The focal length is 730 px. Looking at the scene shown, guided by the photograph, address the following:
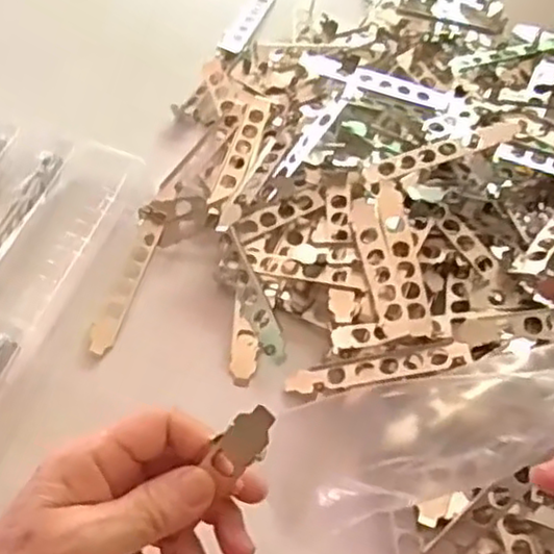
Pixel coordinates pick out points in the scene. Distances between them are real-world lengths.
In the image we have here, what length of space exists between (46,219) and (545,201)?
37.7cm

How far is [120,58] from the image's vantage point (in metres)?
0.765

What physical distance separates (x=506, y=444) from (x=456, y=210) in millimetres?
257

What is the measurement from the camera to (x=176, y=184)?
0.586m

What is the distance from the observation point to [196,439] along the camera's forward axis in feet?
1.090

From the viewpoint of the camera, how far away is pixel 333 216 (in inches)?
22.02

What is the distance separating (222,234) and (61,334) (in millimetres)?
139

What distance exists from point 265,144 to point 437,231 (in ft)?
0.520

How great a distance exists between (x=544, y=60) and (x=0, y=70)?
19.91 inches

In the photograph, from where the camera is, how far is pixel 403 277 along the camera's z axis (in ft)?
1.690

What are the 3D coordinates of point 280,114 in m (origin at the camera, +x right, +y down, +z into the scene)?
(0.001, -0.134, 0.620)

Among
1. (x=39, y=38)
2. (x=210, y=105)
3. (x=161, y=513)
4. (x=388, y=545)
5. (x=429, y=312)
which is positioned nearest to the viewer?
(x=161, y=513)

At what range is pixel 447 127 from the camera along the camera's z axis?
0.587 meters

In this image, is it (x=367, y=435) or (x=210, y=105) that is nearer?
(x=367, y=435)

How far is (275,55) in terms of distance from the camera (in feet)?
2.142

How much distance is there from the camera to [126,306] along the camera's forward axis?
0.528 m

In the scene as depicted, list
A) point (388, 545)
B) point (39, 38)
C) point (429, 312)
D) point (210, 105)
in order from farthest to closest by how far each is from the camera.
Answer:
point (39, 38)
point (210, 105)
point (429, 312)
point (388, 545)

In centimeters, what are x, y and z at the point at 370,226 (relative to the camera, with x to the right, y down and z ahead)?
(6.5, -3.5, 53.7)

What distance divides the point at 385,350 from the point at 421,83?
0.241 m

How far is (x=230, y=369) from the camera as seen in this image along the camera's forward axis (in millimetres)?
508

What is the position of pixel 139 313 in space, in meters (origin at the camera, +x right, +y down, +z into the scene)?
(-0.101, 0.027, 0.526)

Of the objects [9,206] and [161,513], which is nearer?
[161,513]

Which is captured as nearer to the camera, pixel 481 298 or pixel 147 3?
pixel 481 298
